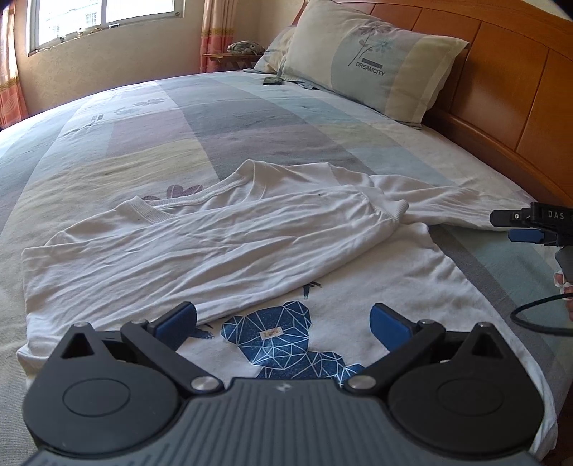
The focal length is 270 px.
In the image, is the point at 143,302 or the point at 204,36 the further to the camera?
the point at 204,36

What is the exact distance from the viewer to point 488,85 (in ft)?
1.682

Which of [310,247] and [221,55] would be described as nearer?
[310,247]

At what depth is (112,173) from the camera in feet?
1.107

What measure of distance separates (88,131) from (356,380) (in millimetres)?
692

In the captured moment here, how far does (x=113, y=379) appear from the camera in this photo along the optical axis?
52 mm

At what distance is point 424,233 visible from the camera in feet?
0.897

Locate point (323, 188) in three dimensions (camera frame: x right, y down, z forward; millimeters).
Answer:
(50, -68, 331)

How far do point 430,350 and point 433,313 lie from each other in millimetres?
167

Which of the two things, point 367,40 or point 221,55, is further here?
point 221,55

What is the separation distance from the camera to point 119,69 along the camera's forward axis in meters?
1.523

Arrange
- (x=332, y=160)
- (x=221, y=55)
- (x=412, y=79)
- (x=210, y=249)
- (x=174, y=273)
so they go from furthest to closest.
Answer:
(x=221, y=55) → (x=412, y=79) → (x=332, y=160) → (x=210, y=249) → (x=174, y=273)

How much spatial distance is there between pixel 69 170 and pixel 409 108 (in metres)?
0.840

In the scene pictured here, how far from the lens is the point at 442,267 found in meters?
0.252

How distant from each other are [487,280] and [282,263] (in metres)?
0.248

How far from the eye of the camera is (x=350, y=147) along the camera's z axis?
0.471 metres

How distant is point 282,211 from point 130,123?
1.546 feet

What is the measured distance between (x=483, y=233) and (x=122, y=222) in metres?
0.486

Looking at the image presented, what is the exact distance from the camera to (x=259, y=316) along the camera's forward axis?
20.0cm

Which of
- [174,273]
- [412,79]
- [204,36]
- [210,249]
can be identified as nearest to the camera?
[174,273]

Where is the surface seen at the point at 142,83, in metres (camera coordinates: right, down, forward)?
(-0.711, -0.800, 1.033)

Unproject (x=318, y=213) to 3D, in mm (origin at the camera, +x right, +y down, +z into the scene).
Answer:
(38, -32, 293)

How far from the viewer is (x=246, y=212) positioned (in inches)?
11.26
